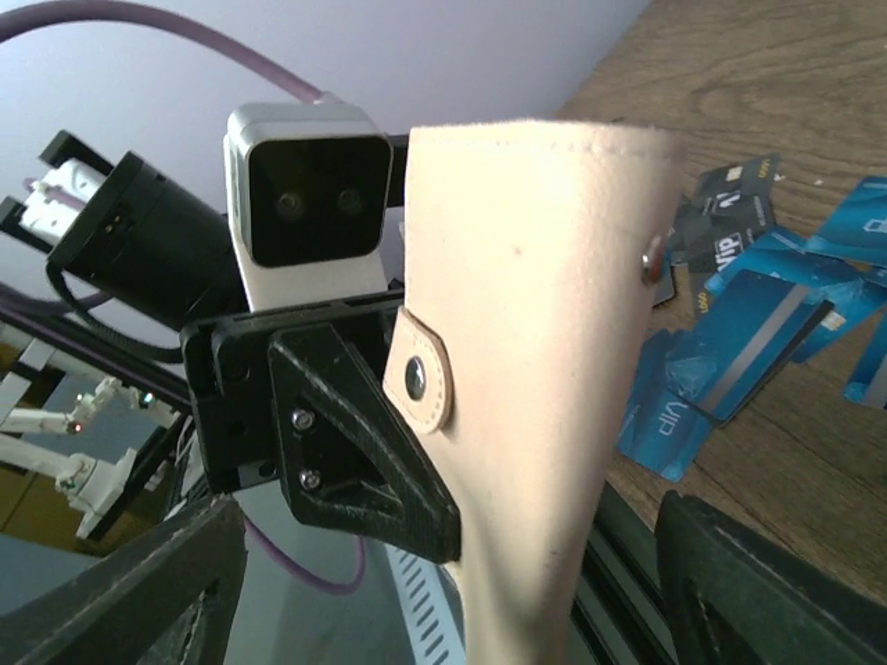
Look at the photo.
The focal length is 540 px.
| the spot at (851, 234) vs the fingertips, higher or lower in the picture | higher |
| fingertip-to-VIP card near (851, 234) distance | 11.9 in |
